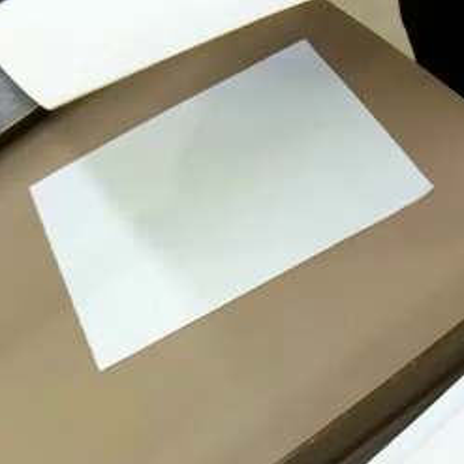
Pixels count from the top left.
Operator: i need the depth for the white sheet at <265, 168>
Robot: around 55.2 cm
Operator: length the white sheet at <265, 168> please
Robot: around 29.2 cm
